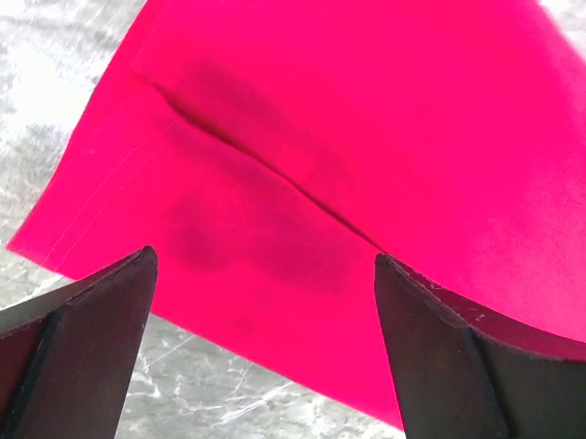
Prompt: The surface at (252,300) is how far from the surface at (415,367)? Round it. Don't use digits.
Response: twelve centimetres

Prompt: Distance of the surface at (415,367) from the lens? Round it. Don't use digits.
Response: eleven centimetres

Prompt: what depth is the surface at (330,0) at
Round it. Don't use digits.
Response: sixteen centimetres

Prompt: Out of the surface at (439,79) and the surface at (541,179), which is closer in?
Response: the surface at (439,79)

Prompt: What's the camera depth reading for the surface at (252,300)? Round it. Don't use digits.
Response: twenty-one centimetres

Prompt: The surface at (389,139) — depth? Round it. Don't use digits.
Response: nineteen centimetres

